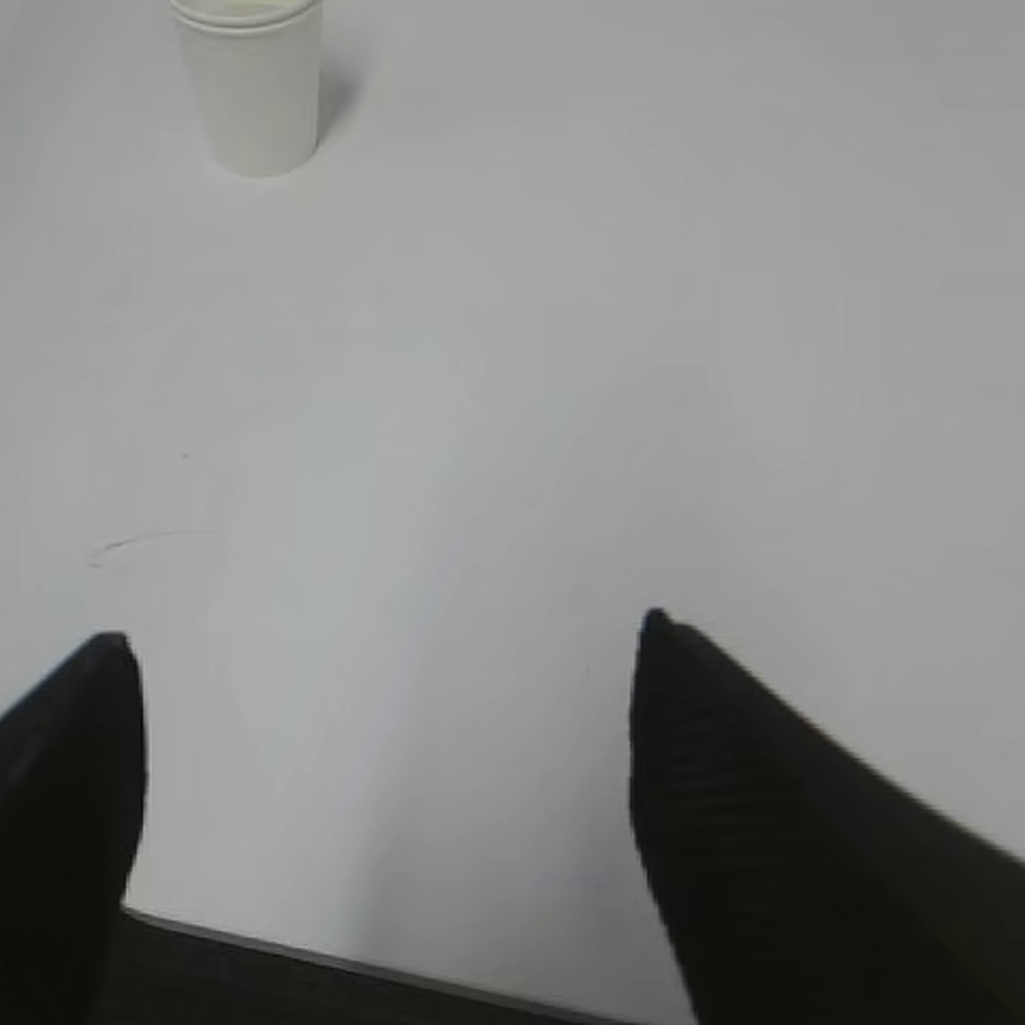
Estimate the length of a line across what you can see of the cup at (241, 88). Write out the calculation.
True size ≈ 5.8 cm
Edge pixels: (195, 88), (319, 88)
Size in the image = 319 - 195 = 124 px
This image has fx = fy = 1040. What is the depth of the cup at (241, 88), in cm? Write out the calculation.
Distance = focal length · true size / size in the image = 1040 · 5.8 / 124 = 48.6 cm
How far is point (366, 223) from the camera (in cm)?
49.3
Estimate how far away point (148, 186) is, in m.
0.504
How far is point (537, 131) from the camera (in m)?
0.532
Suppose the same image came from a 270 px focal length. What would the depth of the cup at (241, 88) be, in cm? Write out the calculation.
Distance = focal length · true size / size in the image = 270 · 5.8 / 124 = 12.6 cm
